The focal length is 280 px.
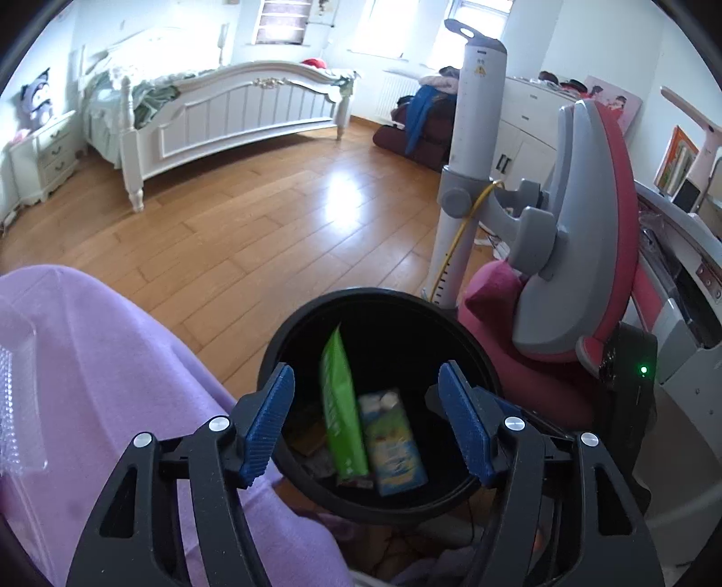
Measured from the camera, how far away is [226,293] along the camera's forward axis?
2.752ft

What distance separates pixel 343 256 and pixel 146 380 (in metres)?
1.012

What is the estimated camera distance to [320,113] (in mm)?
1849

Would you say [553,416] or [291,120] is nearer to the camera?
[553,416]

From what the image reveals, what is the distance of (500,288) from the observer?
1.395 feet

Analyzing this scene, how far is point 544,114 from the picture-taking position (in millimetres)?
1260

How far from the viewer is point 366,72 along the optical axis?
8.051 feet

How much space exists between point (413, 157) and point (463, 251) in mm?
2068

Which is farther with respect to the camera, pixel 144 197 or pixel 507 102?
pixel 507 102

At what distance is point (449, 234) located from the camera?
476mm

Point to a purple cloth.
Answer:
[112, 375]

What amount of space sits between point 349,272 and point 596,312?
34.21 inches

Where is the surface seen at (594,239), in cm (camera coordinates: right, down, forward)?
(26.8, -7.2, 23.5)

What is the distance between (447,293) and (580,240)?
0.322 m

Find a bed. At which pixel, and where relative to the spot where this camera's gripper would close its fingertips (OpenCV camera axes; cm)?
(235,113), offset (-74.5, -113.6, 109.8)

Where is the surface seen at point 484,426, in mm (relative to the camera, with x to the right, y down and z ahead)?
(38, 38, 74)

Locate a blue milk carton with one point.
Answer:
(392, 444)

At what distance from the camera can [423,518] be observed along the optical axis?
7.46 inches

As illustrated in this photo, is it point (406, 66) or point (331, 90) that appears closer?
point (331, 90)

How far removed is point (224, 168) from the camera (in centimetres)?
145.2

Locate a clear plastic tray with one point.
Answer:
[18, 402]

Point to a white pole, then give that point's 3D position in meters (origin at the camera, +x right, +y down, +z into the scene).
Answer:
[469,149], at (0.172, -0.247, 0.382)

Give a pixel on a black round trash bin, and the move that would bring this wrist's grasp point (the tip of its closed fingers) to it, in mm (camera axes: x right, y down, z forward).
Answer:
(288, 333), offset (-77, -2, 150)
